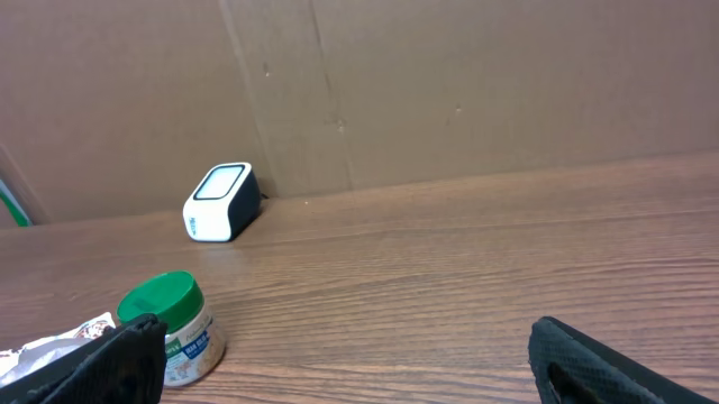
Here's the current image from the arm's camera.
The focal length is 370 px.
Question: Relative to the jar, does the gripper go toward or away from it when sliding slightly left in the camera's view?
Answer: toward

Question: If a spotlight crossed the photo starting at the right edge, would it light the jar before or after lighting the centre?
Answer: after

